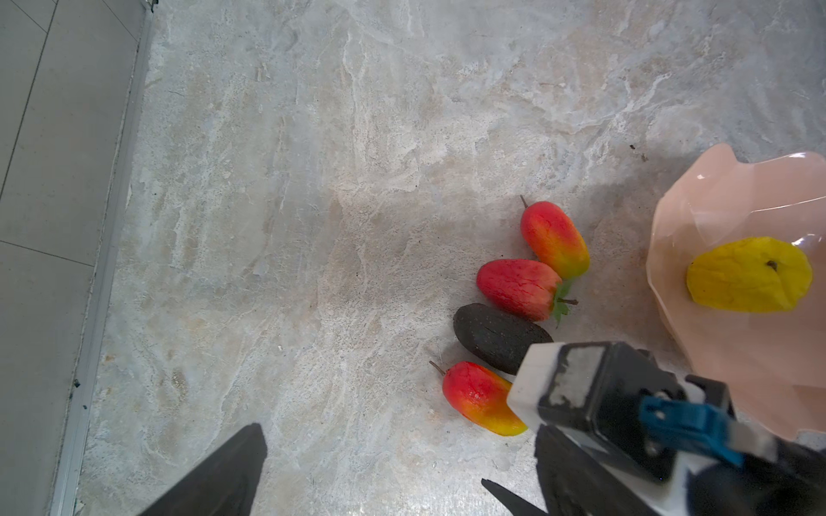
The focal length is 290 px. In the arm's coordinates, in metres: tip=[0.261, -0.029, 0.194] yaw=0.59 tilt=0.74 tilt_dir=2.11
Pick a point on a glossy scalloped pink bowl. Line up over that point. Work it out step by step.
Glossy scalloped pink bowl: pixel (724, 191)
Going straight down, the gripper lands at: (391, 382)
Error right in the picture ≈ 0.374 m
Error up in the picture ≈ 0.185 m
Picture right, in the arm's axes = (cos(yaw), sin(yaw)) = (cos(0.59), sin(0.59)) = (0.831, 0.556)
Picture up, in the arm's axes = (-sin(yaw), cos(yaw)) = (-0.556, 0.831)
Move = error right * picture right + error up * picture up = 0.374 * (0.831, 0.556) + 0.185 * (-0.556, 0.831) = (0.208, 0.362) m
Goal = tip + move = (0.261, -0.029) + (0.208, 0.362) = (0.469, 0.333) m
Distance to move = sqrt(0.208^2 + 0.362^2) = 0.418 m
Lined up already (within 0.02 m)? 0.418 >= 0.02, so no
